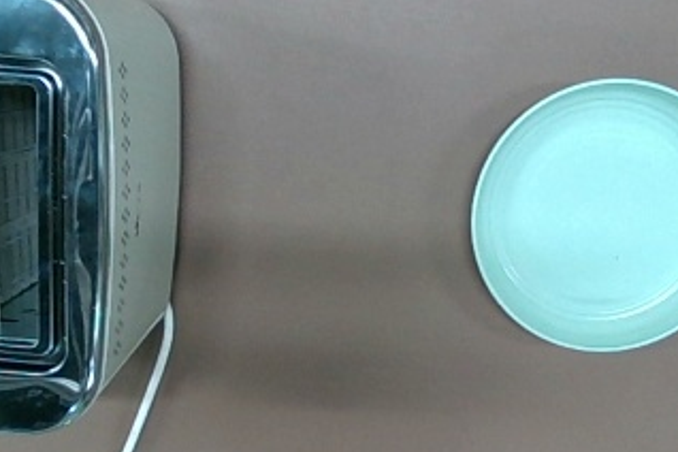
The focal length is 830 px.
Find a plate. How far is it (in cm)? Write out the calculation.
Location: (612, 192)
Edge pixels: (610, 79), (610, 350)
Size in the image = 350 − 79 = 271 px
Physical size ≈ 19.9 cm
Depth = focal length × physical size / size in the image = 830 × 19.9 / 271 = 60.9 cm
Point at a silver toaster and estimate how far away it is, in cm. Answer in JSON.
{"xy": [50, 75], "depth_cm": 41.0}
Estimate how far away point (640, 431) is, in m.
0.651
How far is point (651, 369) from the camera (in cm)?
63.9
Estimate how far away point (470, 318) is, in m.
0.629
